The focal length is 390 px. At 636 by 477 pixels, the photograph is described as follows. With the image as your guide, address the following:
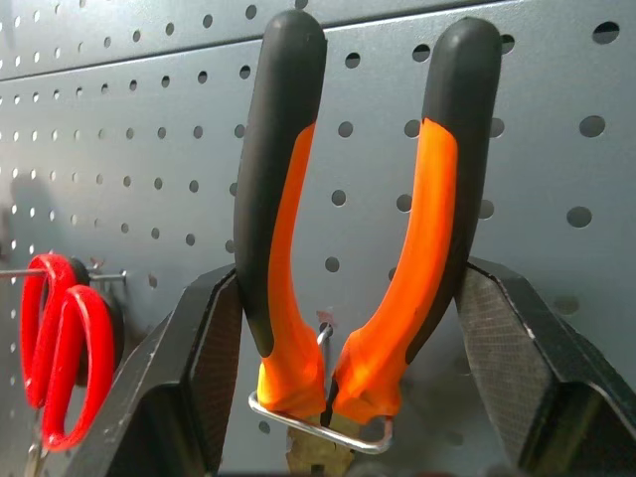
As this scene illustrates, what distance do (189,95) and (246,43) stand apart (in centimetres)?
3.7

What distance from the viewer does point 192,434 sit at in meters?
0.064

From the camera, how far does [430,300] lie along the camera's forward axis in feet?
0.265

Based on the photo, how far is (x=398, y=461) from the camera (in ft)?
0.424

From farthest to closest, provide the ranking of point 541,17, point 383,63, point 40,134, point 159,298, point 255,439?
1. point 40,134
2. point 159,298
3. point 255,439
4. point 383,63
5. point 541,17

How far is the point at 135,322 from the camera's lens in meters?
0.204

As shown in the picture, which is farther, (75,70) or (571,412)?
(75,70)

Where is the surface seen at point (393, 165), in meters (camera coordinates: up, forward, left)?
(0.024, 0.129, -0.026)

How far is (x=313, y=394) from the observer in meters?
0.099

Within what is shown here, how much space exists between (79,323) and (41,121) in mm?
150

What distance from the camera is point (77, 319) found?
17.4 cm

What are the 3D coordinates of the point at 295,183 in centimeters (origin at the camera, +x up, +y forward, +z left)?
(1.0, 7.3, 0.3)

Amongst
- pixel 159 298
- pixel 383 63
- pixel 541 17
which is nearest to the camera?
pixel 541 17

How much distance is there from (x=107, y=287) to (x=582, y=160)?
22.1cm

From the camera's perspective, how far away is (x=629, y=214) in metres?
0.100

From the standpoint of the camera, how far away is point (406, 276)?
8.1 cm

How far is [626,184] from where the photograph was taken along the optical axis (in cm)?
10.0

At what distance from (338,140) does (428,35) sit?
0.043 metres

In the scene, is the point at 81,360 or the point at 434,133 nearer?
the point at 434,133

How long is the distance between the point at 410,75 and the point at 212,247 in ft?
0.347

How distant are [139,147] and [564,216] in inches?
7.26

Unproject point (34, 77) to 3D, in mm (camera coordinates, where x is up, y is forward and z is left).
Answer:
(104, 250, 180)

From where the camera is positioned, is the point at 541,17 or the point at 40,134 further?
the point at 40,134
